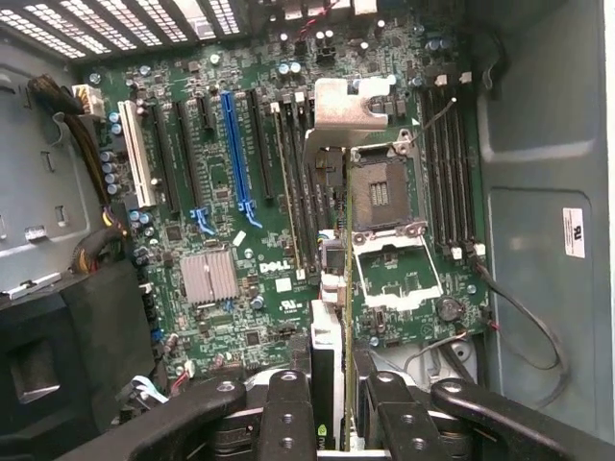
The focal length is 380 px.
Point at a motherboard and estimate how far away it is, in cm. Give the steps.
Pixel: (237, 230)
Endpoints: (129, 220), (478, 160)
Apparent size = √((478 − 129)² + (220 − 160)²) = 354 px
True size ≈ 30.4 cm
Distance from the camera = focal length × true size / apparent size = 380 × 30.4 / 354 = 32.6 cm
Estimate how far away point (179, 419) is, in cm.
8.5
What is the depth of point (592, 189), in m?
0.21
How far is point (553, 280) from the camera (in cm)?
25.7
